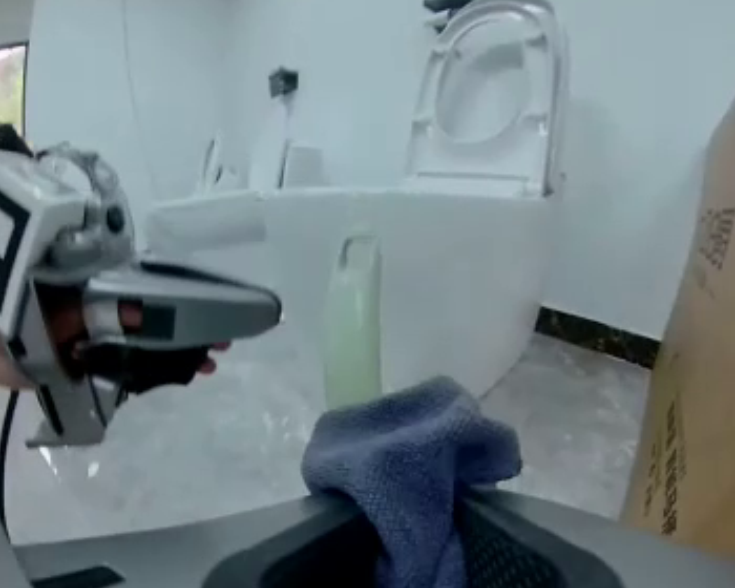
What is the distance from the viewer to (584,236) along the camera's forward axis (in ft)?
2.544

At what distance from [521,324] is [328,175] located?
4.193 ft

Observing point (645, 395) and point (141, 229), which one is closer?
point (645, 395)

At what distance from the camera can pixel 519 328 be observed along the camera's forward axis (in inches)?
26.95

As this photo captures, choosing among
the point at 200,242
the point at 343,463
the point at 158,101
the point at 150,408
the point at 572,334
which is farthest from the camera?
the point at 158,101

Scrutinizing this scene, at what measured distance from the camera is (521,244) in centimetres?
55.4

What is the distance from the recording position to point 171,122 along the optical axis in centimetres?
213.9

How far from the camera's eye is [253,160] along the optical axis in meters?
1.547

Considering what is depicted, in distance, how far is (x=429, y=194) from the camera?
374mm

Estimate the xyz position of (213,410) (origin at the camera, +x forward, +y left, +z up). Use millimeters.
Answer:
(653, 346, -248)

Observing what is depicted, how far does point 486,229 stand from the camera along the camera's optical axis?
458 mm

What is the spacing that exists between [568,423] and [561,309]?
44.8 centimetres

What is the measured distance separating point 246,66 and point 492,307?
2.526 m

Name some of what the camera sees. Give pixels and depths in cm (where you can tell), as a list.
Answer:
- brush handle [355,322]
- cloth [408,471]: 8.2 cm

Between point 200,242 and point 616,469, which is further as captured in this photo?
point 200,242

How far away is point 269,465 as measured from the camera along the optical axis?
19.74 inches

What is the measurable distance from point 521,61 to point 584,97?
0.244 metres

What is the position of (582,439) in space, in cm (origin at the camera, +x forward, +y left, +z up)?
(48.5, -41.1, -28.0)
